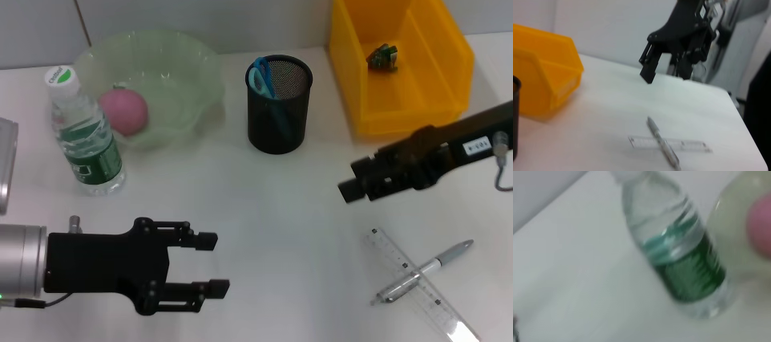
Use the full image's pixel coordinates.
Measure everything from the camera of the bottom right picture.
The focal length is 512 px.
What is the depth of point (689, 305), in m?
0.472
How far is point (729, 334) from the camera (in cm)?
46.0
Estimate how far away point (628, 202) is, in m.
0.416
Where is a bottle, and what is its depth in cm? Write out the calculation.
Pixel: (675, 246)
Opposite edges: (636, 245), (699, 216)
Apparent size = √((699 − 636)² + (245 − 216)²) = 69 px
True size ≈ 5.7 cm
Distance from the camera = focal length × true size ÷ apparent size = 512 × 5.7 ÷ 69 = 42.3 cm
